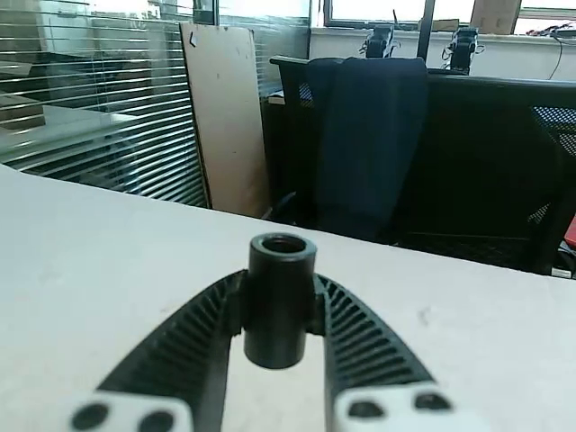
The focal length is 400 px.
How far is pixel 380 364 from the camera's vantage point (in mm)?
88

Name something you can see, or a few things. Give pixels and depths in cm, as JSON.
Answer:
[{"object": "office chair", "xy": [477, 162], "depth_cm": 68.2}, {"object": "sleeve", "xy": [281, 301], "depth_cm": 12.2}]

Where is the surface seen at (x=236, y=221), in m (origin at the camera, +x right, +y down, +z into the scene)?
(-0.073, 0.007, 0.490)

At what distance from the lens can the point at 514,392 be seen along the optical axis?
0.271 metres

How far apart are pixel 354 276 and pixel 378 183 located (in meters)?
0.323

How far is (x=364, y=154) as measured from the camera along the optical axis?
66.6 centimetres

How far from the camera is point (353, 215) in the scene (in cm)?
72.1

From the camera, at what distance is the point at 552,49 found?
2192 mm

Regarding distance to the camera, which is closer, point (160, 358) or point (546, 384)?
point (160, 358)

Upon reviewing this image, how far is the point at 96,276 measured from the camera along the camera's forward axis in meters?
0.379

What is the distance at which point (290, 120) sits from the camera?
0.745 m

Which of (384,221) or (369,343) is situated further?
(384,221)

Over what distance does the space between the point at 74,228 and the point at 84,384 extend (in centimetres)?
25.0

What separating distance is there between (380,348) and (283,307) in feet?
0.122

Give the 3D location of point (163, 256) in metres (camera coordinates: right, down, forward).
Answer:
(-0.135, 0.041, 0.413)

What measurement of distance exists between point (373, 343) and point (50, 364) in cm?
27.6

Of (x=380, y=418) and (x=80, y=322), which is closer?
(x=380, y=418)

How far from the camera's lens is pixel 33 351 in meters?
0.292
